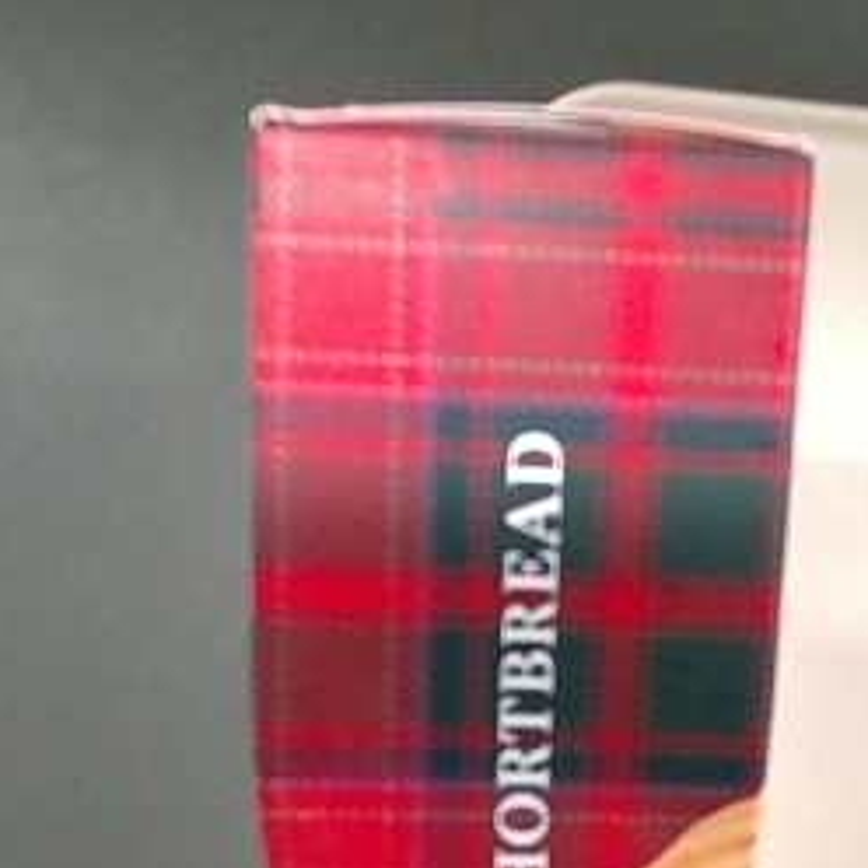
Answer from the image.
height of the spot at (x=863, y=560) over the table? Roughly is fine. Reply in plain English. It's 0 centimeters up.
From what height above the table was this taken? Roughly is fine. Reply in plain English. It's 37 centimeters up.
